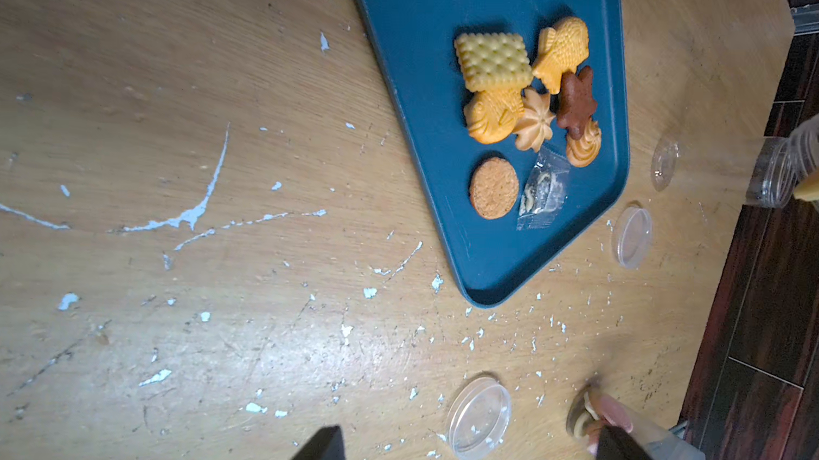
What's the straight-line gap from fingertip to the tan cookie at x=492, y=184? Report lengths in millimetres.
188 mm
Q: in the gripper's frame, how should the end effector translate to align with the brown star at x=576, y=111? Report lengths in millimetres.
right 88 mm; up 43 mm
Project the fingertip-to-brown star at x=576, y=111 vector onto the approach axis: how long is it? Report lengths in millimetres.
234 mm
